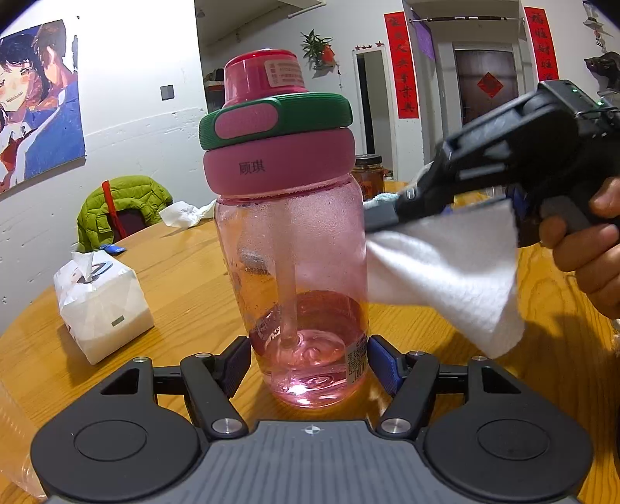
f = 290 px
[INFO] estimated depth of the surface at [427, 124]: 266.8 centimeters
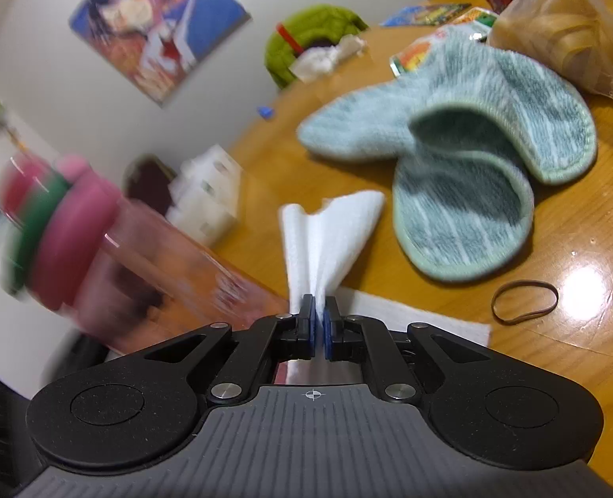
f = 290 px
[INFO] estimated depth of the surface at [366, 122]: 22.2 centimeters
